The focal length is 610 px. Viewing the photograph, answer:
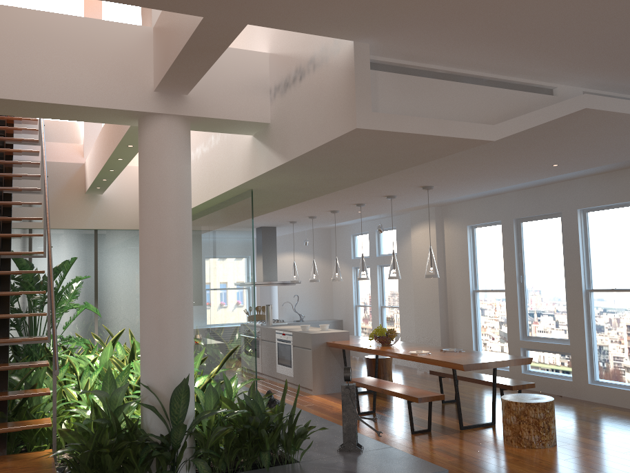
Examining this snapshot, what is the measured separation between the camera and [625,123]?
414 cm

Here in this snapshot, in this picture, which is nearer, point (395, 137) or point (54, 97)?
point (395, 137)

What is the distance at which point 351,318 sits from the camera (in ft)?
41.6

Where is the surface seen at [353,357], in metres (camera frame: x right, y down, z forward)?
(0.77, 2.45, 12.40)

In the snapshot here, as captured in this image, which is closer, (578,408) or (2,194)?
(2,194)

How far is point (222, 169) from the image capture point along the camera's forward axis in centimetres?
498

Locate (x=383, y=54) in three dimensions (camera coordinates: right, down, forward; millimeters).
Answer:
(361, -962, 3232)

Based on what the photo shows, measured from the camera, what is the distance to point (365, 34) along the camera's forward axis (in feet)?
9.75

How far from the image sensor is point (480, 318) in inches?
365

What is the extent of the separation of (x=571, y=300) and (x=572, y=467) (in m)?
3.19

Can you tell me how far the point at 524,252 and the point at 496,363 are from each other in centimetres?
292

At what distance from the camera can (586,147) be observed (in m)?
4.88

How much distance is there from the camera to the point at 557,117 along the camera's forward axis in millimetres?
3624

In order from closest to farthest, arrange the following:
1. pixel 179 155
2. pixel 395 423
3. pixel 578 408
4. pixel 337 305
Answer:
pixel 179 155, pixel 395 423, pixel 578 408, pixel 337 305

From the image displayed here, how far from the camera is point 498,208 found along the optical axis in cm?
885

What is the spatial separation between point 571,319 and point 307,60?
18.6ft

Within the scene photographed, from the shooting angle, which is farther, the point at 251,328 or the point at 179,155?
the point at 251,328

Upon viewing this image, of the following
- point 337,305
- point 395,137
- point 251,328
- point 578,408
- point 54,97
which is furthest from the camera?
point 337,305

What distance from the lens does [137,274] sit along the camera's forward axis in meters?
7.84

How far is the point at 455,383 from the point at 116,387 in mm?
3582

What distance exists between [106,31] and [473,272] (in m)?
7.09

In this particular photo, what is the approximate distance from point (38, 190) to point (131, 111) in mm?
2759

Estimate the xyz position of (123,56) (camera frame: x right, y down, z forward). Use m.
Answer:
(-1.15, -1.08, 3.65)
